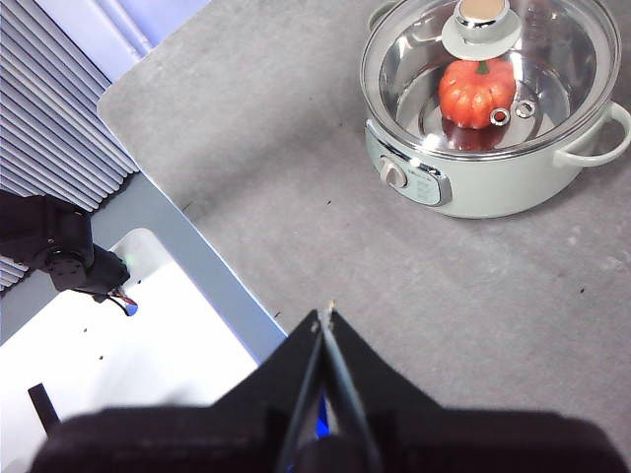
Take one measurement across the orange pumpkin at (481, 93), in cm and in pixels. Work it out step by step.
True span ~ 7.8 cm
Edges: (439, 96), (514, 92)
Span in the image = sqrt((514 - 439)**2 + (96 - 92)**2) = 75 px
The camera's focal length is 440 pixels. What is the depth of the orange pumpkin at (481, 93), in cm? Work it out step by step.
Distance from the camera = focal length * true span / span in the image = 440 * 7.8 / 75 = 45.8 cm
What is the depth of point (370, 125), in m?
0.48
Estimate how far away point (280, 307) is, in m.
0.53
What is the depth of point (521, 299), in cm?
46.5
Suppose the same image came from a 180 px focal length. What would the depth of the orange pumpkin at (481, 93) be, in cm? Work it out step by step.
Distance from the camera = focal length * true span / span in the image = 180 * 7.8 / 75 = 18.7 cm
